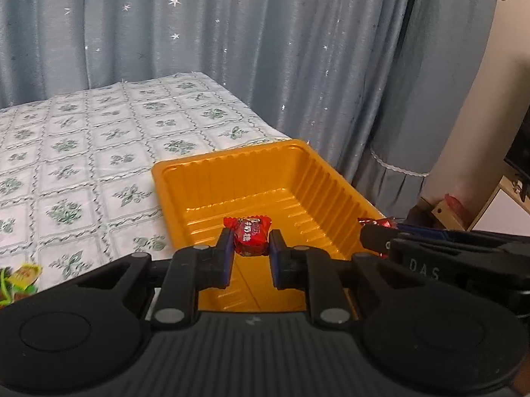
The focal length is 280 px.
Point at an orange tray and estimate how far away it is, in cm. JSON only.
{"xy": [260, 173], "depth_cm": 38.2}
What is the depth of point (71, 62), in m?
0.579
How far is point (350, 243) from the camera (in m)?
0.309
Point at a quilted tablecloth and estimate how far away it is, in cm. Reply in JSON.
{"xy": [71, 162], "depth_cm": 39.2}
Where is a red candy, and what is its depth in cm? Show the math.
Position in the image: (251, 235)
Opposite edges: (247, 217), (250, 256)
Apparent size = sqrt((250 - 247)^2 + (256 - 217)^2) = 39 px
Actual size ≈ 1.9 cm
Depth = focal length * actual size / apparent size = 280 * 1.9 / 39 = 13.6 cm
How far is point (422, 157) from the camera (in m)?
1.170
